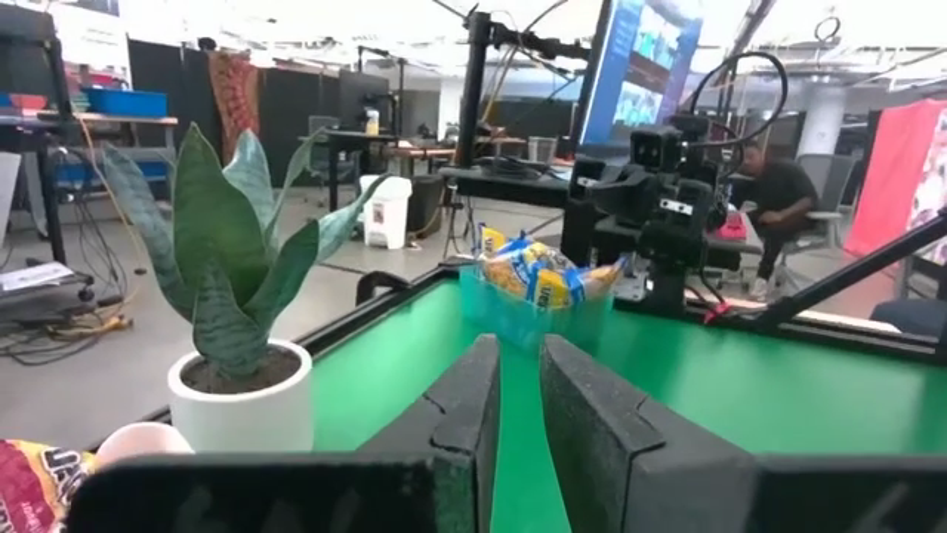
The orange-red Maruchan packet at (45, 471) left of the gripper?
yes
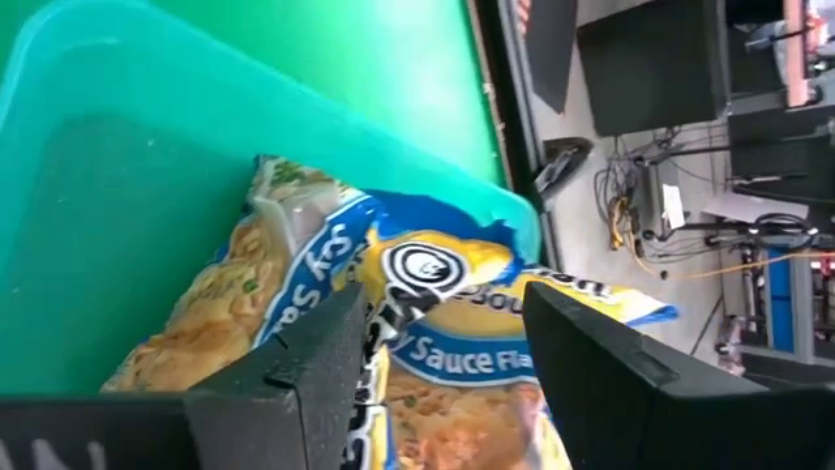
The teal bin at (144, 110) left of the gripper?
yes
